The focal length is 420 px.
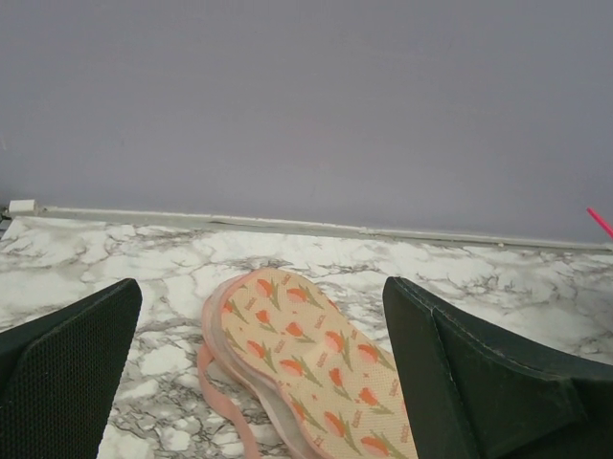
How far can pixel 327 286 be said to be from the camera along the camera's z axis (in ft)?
2.062

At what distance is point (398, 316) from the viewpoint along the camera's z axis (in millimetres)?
133

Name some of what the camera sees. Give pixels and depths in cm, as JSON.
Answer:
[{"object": "floral sandals", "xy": [302, 354], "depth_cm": 49.2}]

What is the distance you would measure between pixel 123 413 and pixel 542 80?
0.711 meters

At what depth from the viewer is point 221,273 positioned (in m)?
0.609

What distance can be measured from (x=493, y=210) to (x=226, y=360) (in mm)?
568

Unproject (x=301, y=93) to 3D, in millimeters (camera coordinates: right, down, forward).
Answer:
(-9, -195, 597)

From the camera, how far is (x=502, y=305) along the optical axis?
666 millimetres

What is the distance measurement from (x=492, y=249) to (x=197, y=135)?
559mm

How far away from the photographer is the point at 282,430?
0.419 m

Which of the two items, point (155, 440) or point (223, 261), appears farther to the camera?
point (223, 261)

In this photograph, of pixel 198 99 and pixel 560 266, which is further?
pixel 560 266

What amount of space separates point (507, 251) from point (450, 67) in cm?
36.6

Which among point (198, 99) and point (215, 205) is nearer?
point (198, 99)

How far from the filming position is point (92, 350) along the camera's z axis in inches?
4.13

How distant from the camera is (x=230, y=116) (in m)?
0.605

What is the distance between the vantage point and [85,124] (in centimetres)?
58.7

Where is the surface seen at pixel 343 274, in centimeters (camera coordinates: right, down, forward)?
(5.6, 7.1, 65.3)
